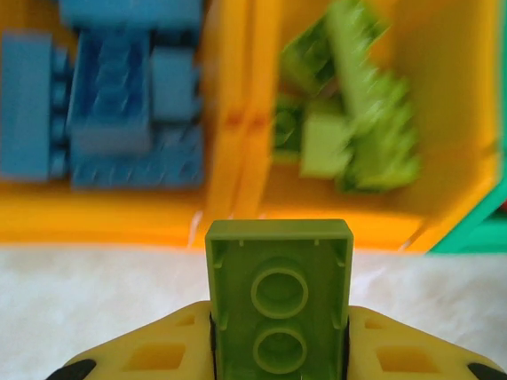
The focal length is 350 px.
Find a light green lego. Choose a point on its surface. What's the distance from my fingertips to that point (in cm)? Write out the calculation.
Where the fingertips would meet: at (281, 324), depth ~ 9.4 cm
Light green lego: at (281, 272), depth ~ 7.8 cm
Ahead = object depth - fingertip depth = 7.8 - 9.4 = -1.6 cm
Right of the fingertips ~ 0.0 cm
Down from the fingertips ~ -1.8 cm
Straight-line distance = sqrt(ahead**2 + right**2 + down**2) = sqrt((-1.6)**2 + 0.0**2 + (-1.8)**2) = 2.4 cm
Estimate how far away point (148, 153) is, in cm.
17.3
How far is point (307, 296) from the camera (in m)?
0.08
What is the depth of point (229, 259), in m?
0.08
